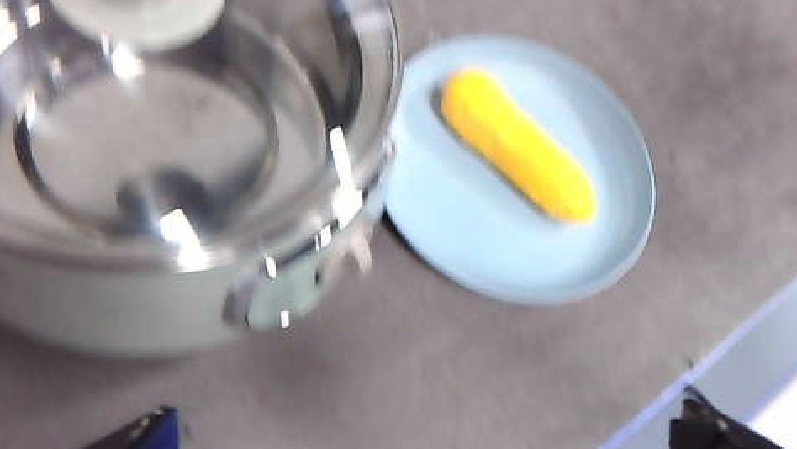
If the photo is revealed on screen with an upward wipe, which of the corn at (517,143) or the lid at (131,71) shows up first?
A: the lid
B: the corn

B

With left and right reversed by mistake, which of the lid at (131,71) or the corn at (517,143) would be picked as 'the one on the left'?
A: the lid
B: the corn

B

If the corn at (517,143) were moved halfway toward the lid at (131,71), would it then be left of the lid at (131,71) in the camera's view?
A: yes
B: no

B

